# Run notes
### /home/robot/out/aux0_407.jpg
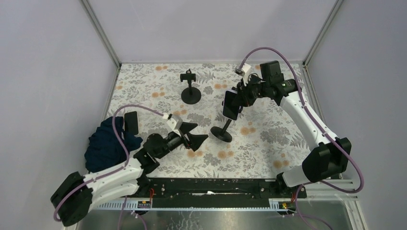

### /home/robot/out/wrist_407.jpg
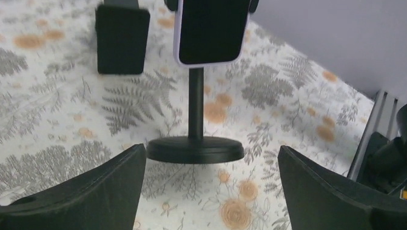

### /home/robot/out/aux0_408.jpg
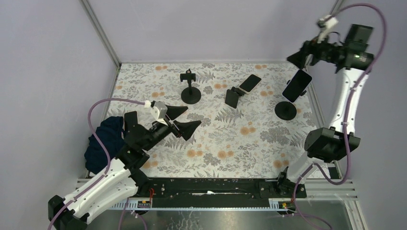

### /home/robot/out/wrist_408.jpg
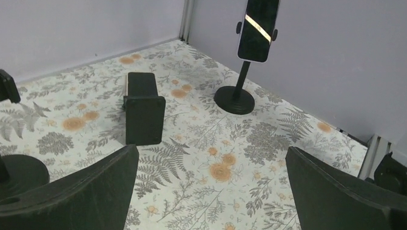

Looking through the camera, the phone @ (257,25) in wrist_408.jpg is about 55.7 cm away.
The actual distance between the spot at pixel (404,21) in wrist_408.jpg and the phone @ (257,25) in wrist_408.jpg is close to 36.3 cm.
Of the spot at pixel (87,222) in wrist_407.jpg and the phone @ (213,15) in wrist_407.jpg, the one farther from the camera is the phone @ (213,15) in wrist_407.jpg.
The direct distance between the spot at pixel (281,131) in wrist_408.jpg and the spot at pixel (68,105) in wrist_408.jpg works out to 50.1 cm.
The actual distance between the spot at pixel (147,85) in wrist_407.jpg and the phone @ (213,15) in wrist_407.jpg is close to 22.3 cm.
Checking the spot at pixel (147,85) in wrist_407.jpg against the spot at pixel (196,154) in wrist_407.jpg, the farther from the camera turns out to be the spot at pixel (147,85) in wrist_407.jpg.
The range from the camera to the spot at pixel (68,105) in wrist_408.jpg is 58.1 cm.
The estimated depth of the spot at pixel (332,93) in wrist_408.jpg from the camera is 76.4 cm.
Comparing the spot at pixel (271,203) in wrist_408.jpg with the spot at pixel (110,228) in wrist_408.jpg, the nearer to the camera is the spot at pixel (110,228) in wrist_408.jpg.
